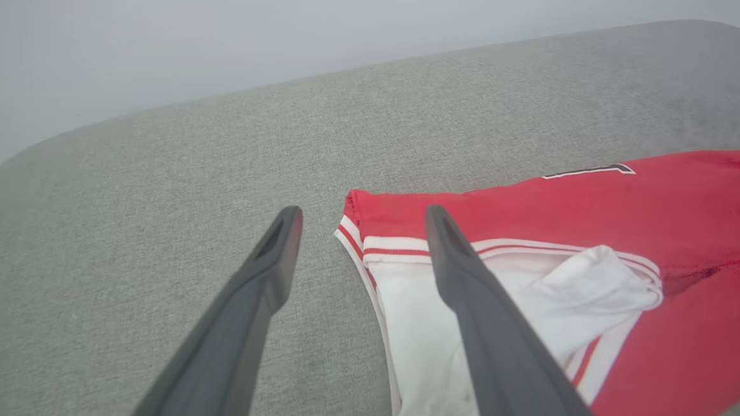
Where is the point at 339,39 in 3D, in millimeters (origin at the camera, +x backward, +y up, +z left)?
(-501, 278, 49)

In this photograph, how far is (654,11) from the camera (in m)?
0.597

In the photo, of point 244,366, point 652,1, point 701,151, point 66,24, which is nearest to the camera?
point 244,366

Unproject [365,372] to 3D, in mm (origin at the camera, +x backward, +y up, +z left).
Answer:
(-174, -90, 2)

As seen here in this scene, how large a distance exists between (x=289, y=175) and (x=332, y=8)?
34.4 cm

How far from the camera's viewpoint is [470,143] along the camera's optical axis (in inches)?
10.69

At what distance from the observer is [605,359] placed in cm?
15.9

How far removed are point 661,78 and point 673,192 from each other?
204 millimetres

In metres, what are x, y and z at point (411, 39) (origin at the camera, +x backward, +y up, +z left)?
(-0.529, 0.296, -0.073)

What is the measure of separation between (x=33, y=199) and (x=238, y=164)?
0.198 m

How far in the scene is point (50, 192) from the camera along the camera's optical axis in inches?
11.18

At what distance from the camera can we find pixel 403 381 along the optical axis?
6.48 inches

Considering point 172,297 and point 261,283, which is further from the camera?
point 172,297

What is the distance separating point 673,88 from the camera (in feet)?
1.013

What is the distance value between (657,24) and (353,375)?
0.620 metres

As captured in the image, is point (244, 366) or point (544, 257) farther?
point (544, 257)

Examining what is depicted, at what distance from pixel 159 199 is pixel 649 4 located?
3.011 ft

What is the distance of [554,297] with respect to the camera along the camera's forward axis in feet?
0.558

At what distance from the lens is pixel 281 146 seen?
0.950ft

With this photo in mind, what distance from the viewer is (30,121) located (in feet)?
1.599

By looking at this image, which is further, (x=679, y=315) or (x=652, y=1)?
(x=652, y=1)

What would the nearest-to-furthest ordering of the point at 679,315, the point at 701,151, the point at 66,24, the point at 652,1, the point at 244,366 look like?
the point at 244,366
the point at 679,315
the point at 701,151
the point at 66,24
the point at 652,1

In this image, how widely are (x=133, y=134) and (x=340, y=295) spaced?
309 mm
